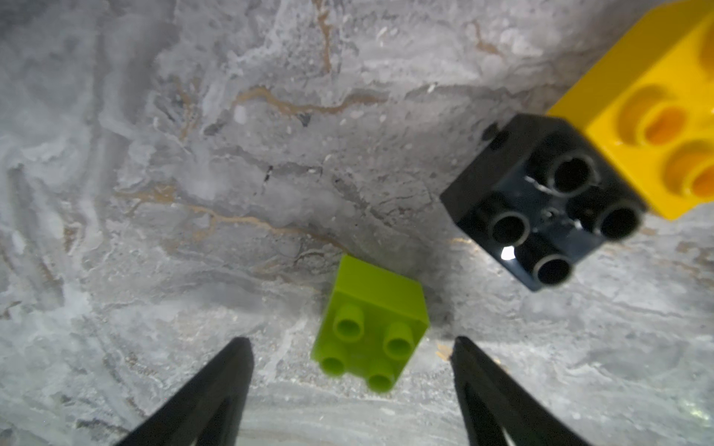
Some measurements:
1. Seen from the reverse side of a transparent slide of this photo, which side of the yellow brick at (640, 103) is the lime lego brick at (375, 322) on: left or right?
Right.
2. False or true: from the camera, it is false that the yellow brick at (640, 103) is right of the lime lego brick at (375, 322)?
False.
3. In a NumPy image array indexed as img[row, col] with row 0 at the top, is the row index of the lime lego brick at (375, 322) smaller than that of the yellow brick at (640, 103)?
No.
